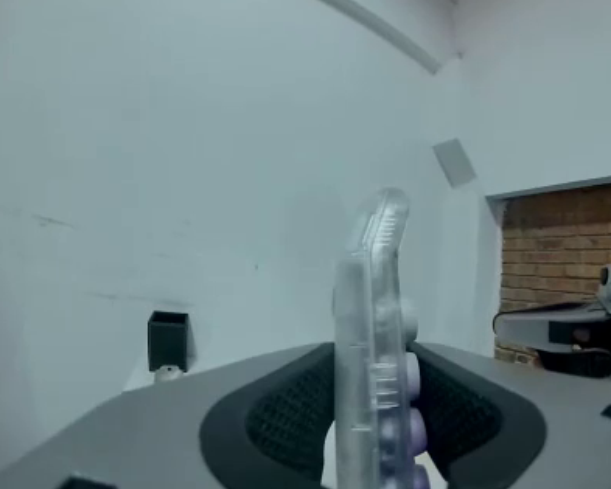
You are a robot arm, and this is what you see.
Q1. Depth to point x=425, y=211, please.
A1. 0.946 meters

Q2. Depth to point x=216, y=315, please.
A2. 0.658 meters

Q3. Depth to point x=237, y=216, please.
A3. 0.678 meters

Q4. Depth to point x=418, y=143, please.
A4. 0.942 meters

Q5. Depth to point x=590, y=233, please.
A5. 0.519 meters

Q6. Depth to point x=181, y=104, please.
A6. 0.614 meters

